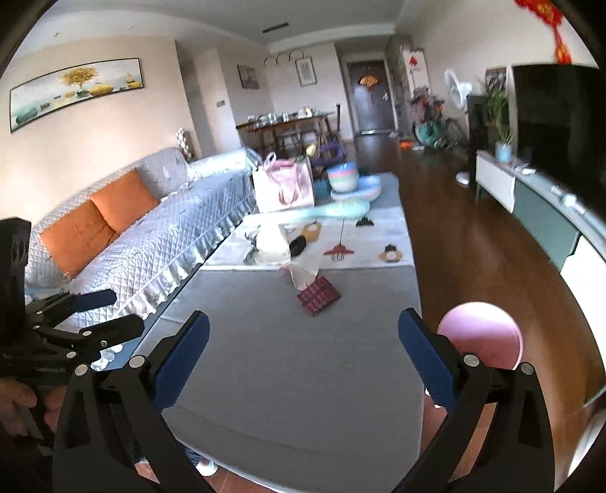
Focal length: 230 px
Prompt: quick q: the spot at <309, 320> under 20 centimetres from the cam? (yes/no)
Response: No

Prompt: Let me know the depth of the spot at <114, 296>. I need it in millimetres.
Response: 183 millimetres

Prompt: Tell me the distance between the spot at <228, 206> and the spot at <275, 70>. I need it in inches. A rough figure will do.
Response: 162 inches

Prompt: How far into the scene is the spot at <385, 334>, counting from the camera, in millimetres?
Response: 357 millimetres

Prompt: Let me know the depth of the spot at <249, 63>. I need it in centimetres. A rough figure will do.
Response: 330 centimetres

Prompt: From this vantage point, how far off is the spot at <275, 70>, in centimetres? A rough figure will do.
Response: 386 centimetres

